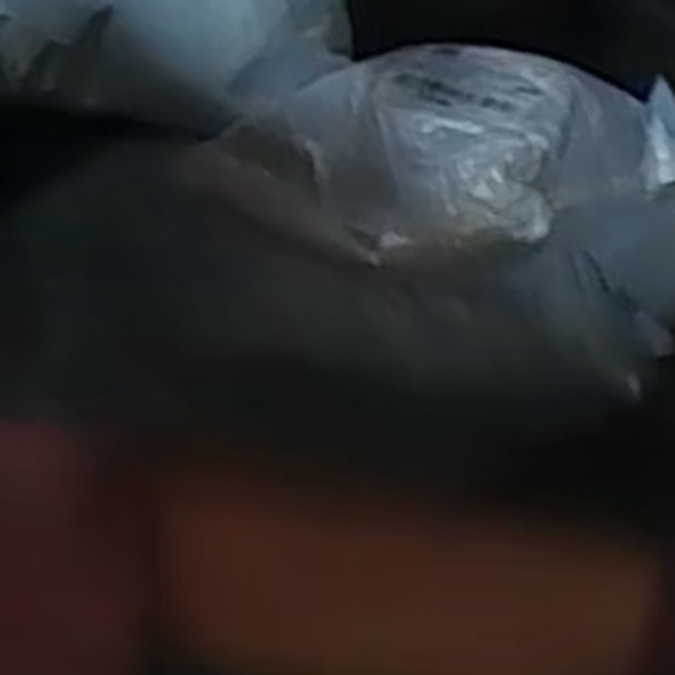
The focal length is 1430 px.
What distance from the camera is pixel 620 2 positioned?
67.8 centimetres

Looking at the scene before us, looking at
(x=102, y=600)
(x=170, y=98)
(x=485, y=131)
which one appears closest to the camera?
(x=102, y=600)

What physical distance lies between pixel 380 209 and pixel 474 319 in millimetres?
80

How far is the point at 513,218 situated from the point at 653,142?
0.15 meters

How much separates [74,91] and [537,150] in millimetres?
252

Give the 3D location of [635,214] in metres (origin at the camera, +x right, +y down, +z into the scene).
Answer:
(0.155, -0.063, 0.734)

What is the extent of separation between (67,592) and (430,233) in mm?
281

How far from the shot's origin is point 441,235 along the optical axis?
0.64 meters

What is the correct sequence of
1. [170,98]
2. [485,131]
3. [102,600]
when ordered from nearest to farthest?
[102,600]
[485,131]
[170,98]

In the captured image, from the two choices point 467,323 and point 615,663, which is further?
point 467,323

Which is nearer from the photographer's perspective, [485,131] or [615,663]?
[615,663]

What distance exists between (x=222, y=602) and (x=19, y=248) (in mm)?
341

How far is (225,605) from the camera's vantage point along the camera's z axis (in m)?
0.42

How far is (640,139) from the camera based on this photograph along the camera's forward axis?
0.73 m

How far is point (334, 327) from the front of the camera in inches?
27.44

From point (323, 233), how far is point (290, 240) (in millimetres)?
19

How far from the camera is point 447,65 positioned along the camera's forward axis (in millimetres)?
698

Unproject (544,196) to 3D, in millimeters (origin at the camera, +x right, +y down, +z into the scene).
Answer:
(94, -64, 642)

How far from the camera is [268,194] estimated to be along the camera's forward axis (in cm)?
67.3

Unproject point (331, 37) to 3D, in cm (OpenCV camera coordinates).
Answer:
(-0.4, -16.1, 76.8)

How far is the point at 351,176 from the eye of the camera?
0.66 meters

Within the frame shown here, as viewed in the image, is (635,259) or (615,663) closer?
(615,663)

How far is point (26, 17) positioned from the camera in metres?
0.73
